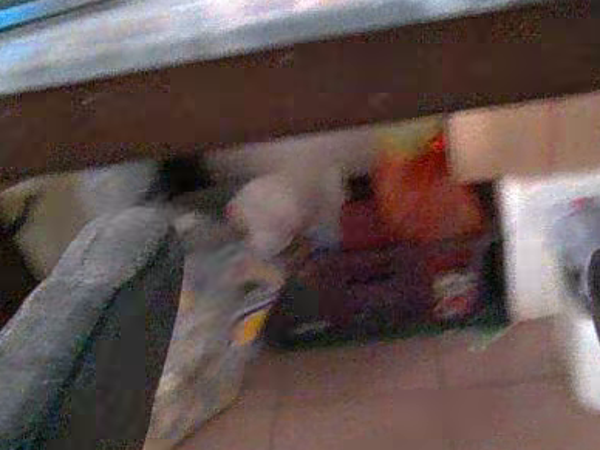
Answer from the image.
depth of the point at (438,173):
39.4 in
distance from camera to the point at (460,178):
38.5 in
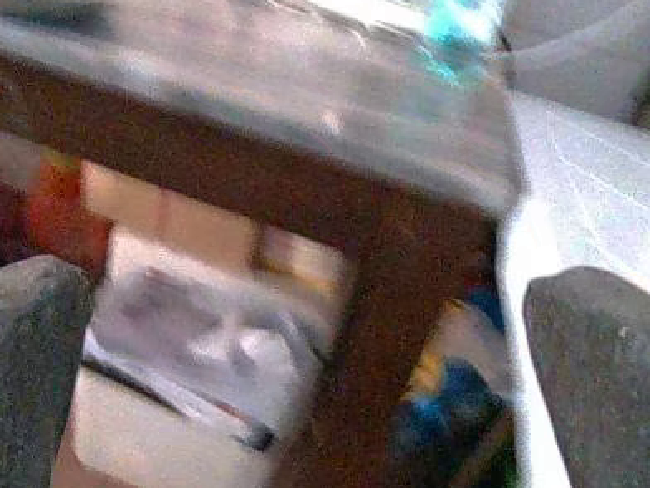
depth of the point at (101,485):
39.2 in
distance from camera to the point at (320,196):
19.3 in
